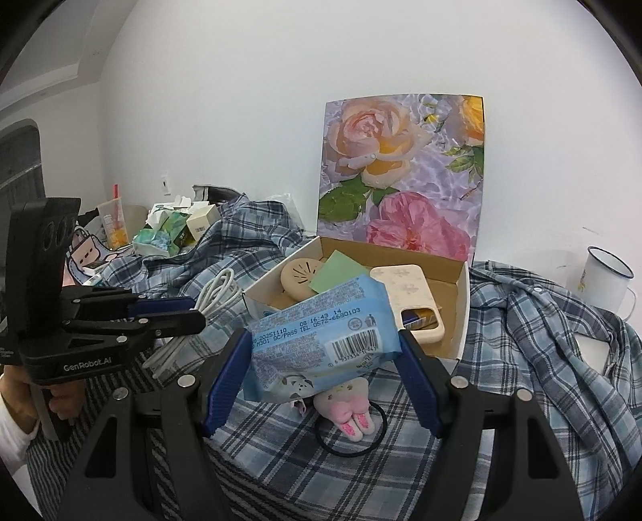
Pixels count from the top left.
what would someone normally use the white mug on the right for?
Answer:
it's normally used for drinking things like coffee, tea or water.
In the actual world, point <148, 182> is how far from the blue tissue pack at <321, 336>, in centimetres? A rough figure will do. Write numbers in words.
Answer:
One hundred thirty-five centimetres.
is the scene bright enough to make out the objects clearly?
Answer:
yes, it's lit well enough that the main objects are easy to see.
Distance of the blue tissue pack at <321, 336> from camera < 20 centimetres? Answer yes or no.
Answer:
Yes.
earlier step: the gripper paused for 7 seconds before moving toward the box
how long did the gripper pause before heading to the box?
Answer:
7 seconds
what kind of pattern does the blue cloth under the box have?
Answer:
it has a plaid pattern with light and dark crossing lines.
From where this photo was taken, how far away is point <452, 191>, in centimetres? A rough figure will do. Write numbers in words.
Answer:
Thirty-two centimetres.
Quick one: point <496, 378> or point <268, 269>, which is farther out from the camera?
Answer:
Point <268, 269>.
